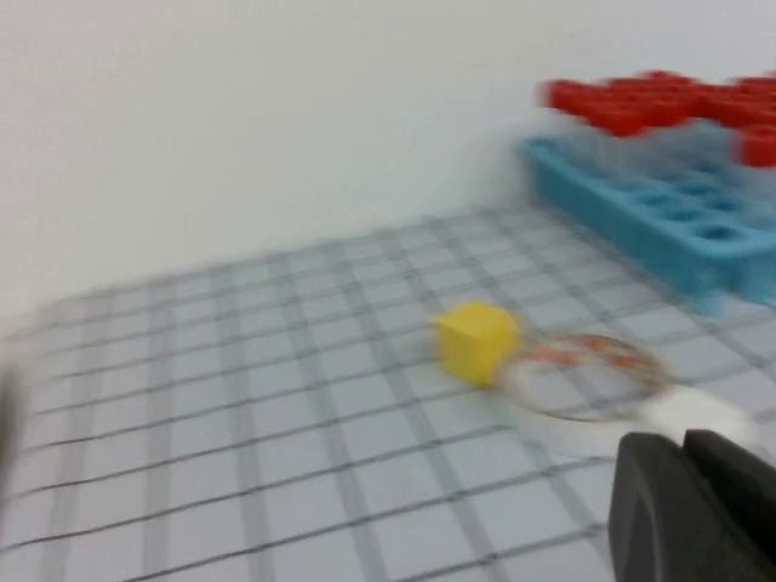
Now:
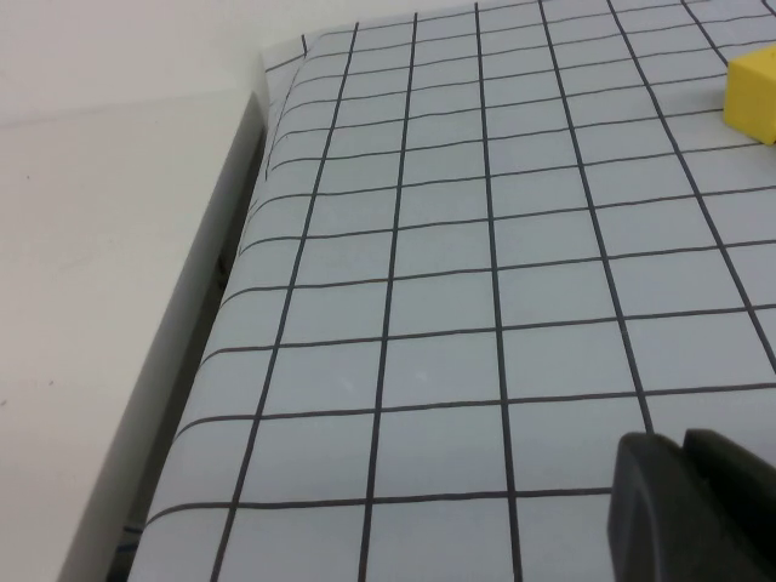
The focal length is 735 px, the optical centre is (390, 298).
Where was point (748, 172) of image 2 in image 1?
[468, 418]
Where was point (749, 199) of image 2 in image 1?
[472, 445]
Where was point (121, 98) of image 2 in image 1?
out of view
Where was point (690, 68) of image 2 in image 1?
[410, 318]
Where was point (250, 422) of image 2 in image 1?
out of view
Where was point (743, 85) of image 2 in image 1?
[450, 340]
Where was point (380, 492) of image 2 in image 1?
out of view
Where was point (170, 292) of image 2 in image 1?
out of view
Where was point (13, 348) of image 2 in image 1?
out of view
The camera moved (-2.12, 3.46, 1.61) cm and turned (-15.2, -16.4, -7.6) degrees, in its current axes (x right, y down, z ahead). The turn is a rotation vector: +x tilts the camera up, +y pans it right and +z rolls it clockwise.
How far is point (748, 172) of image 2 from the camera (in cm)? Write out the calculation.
Same point in image 1: (468, 418)
Lens distortion: small
With the camera's turn undone = (468, 418) rotated by (15.2, 16.4, 7.6) degrees = (688, 247)
Disparity in y = 247 - 172 = 75 px
Pixels from centre = 247 - 298 = -51 px
Depth = (focal length · move down - pixels from centre · move ahead) / disparity = (735 · 3.46 - (-51) · 1.61) / 75 = (2543.1 - (-82.11)) / 75 = 2625.21 / 75 = 35.0 cm
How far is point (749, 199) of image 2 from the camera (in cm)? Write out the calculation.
Same point in image 1: (472, 445)
Lens distortion: small
With the camera's turn undone = (472, 445) rotated by (15.2, 16.4, 7.6) degrees = (686, 275)
Disparity in y = 275 - 199 = 76 px
Pixels from centre = 275 - 298 = -23 px
Depth = (focal length · move down - pixels from centre · move ahead) / disparity = (735 · 3.46 - (-23) · 1.61) / 76 = (2543.1 - (-37.03)) / 76 = 2580.13 / 76 = 33.9 cm
